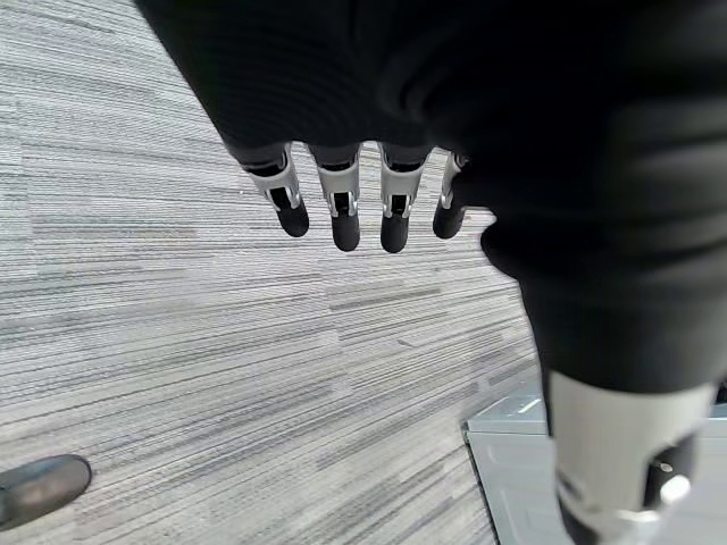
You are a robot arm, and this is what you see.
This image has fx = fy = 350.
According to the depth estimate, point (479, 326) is 39.2 in from the camera.
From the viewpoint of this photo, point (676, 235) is 1.9 in away.
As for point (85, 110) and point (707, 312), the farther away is point (85, 110).
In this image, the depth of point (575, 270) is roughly 2.2 in.
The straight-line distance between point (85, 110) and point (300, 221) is 22.2 in.
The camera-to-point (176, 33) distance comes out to 2.4 in.
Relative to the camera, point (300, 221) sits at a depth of 7.1 in.
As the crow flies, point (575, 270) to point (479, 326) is 38.6 in.
